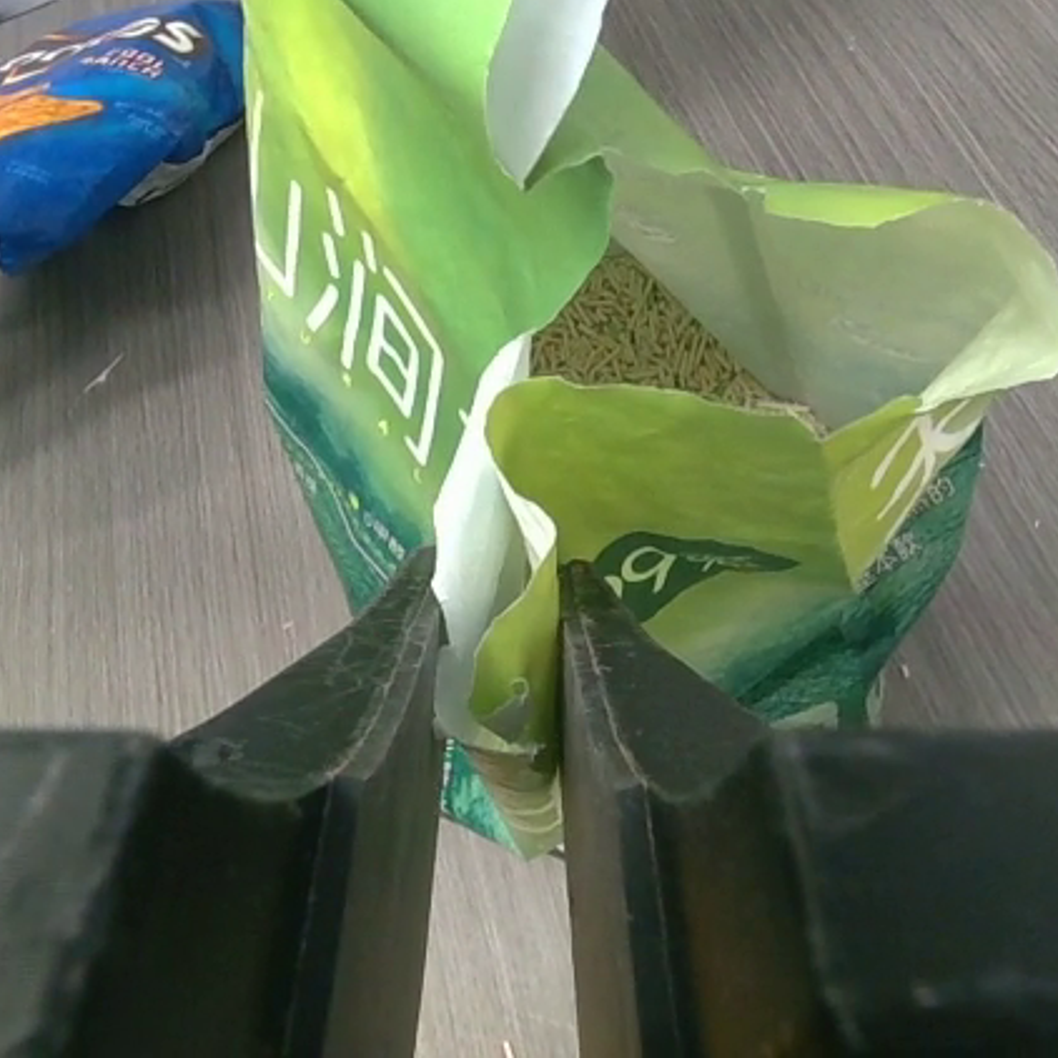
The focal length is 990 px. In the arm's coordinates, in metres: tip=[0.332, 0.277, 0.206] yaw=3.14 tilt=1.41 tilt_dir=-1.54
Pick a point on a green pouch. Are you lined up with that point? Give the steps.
Green pouch: pixel (455, 154)
Where the gripper would land if lowered straight down: (499, 573)
Gap right in the picture: about -0.002 m
Gap up in the picture: about 0.057 m
Picture right, in the arm's axes = (cos(yaw), sin(yaw)) = (cos(3.14), sin(3.14)) = (-1.000, 0.002)
Picture up, in the arm's axes = (-sin(yaw), cos(yaw)) = (-0.002, -1.000)
Move = gap right * picture right + gap up * picture up = -0.002 * (-1.000, 0.002) + 0.057 * (-0.002, -1.000) = (0.002, -0.057) m
Goal = tip + move = (0.332, 0.277) + (0.002, -0.057) = (0.334, 0.220) m
Distance to move = sqrt(0.002^2 + (-0.057)^2) = 0.057 m
Lined up (within 0.02 m)? 0.057 >= 0.02, so no
